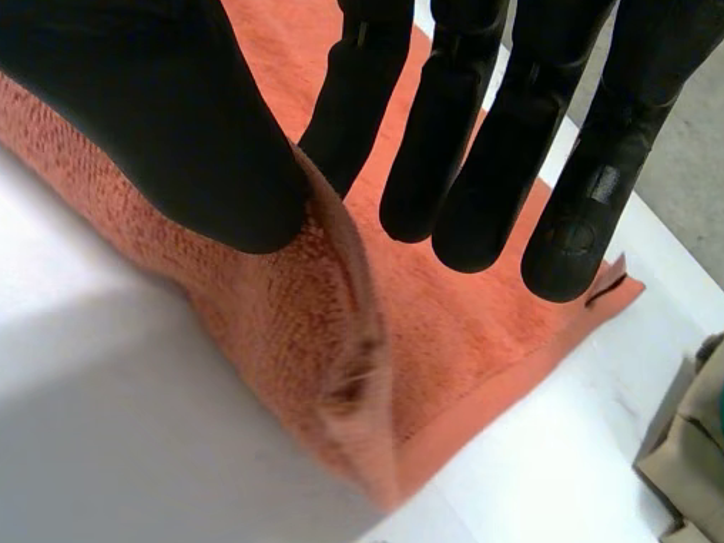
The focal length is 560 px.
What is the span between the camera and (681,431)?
26.7 cm

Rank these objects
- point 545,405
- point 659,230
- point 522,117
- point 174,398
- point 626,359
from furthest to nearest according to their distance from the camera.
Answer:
point 659,230 → point 626,359 → point 545,405 → point 174,398 → point 522,117

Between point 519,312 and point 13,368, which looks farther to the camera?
point 519,312

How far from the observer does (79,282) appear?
165 mm

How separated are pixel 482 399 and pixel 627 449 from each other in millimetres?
104

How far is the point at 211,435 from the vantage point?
0.160 m

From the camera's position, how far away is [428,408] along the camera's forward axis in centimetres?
21.3

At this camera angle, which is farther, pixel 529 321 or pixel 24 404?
pixel 529 321

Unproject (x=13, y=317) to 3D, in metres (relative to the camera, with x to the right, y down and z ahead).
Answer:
(-0.091, 0.012, 0.149)

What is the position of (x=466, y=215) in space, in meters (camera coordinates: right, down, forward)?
(0.023, -0.012, 0.123)

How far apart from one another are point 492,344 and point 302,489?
0.411 feet

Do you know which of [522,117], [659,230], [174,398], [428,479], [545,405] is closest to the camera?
[522,117]

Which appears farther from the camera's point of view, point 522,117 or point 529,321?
point 529,321

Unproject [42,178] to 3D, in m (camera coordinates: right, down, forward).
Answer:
(-0.100, -0.029, 0.179)

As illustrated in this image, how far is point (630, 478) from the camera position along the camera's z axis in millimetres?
264

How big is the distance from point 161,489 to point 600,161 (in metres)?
0.130

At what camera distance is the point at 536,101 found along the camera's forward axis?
12.0 centimetres

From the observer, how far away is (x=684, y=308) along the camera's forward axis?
47.2cm

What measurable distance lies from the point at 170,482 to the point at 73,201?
9.1 centimetres

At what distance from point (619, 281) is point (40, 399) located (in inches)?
14.48

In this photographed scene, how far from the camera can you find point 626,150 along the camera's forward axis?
11.2cm

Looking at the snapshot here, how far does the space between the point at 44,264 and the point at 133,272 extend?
0.024 m

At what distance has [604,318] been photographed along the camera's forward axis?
35.5cm
